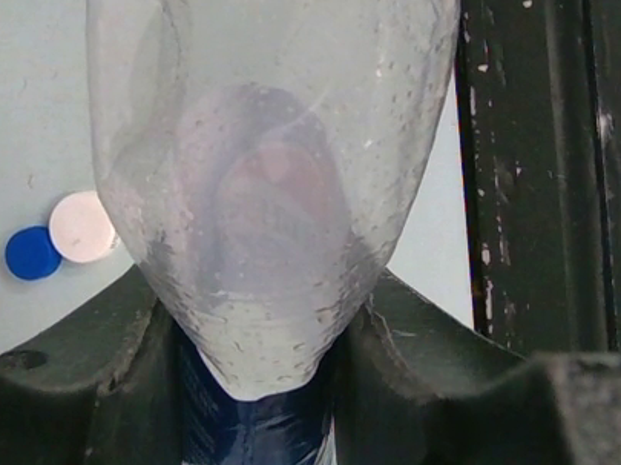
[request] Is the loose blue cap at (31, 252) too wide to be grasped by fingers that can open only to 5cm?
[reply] No.
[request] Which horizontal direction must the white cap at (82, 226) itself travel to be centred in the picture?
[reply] right
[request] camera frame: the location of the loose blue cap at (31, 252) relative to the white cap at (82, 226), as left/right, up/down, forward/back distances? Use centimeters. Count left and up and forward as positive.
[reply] [3.1, -1.6, 0.6]
